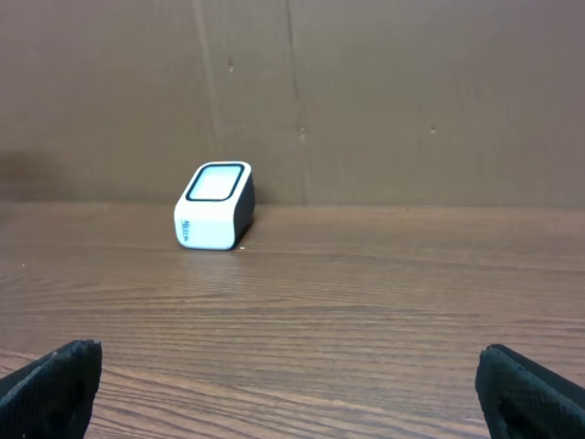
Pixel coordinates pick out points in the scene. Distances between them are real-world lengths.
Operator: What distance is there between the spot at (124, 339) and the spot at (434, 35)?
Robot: 20.0 inches
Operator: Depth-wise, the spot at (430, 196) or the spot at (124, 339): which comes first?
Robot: The spot at (124, 339)
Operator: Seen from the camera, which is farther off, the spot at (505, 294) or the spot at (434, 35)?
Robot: The spot at (434, 35)
